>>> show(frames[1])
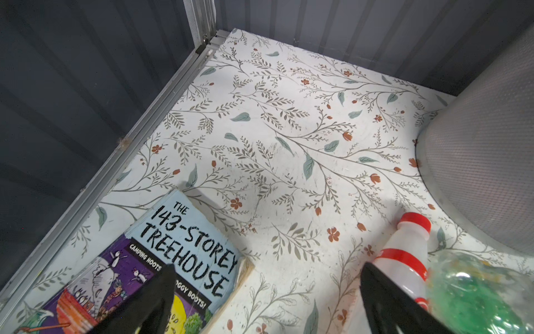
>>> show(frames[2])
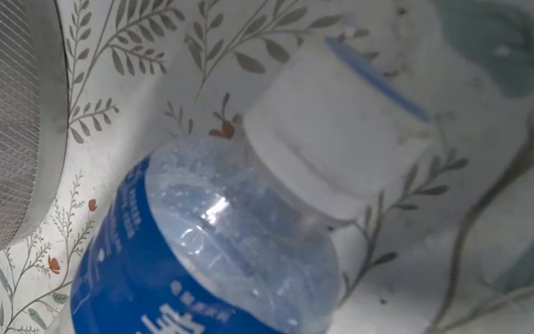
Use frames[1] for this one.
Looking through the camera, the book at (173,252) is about 7.5 inches away.
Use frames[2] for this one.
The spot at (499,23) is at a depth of 4.0 inches.
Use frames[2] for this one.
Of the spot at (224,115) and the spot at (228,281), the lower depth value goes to the spot at (228,281).
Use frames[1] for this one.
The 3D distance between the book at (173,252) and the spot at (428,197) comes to 13.3 inches.
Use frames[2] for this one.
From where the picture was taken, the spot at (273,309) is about 3.0 inches away.
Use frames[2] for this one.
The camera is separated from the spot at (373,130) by 2.8 inches.
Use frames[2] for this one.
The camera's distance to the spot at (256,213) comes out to 3.1 inches.
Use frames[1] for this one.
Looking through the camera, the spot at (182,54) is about 16.2 inches away.
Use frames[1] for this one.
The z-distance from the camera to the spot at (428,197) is 10.5 inches.
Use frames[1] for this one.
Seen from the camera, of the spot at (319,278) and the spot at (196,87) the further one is the spot at (196,87).
